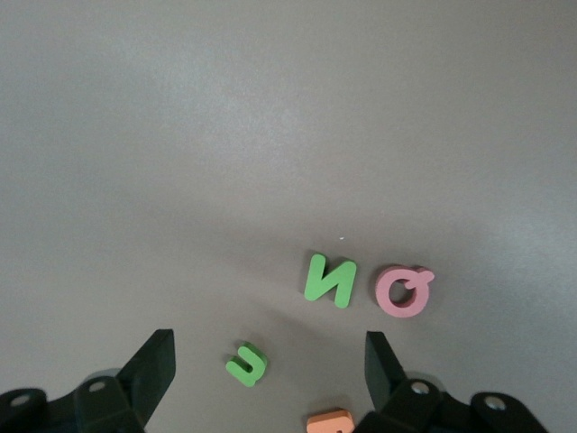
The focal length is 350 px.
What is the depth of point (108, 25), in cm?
23.8
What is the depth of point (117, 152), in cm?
24.7
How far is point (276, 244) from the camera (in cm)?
23.9
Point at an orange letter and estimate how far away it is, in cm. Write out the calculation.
Pixel: (331, 420)
Edge pixels: (306, 420), (353, 420)
Apparent size = 353 − 306 = 47 px
True size ≈ 3.3 cm
Depth = focal length × true size / apparent size = 350 × 3.3 / 47 = 24.6 cm
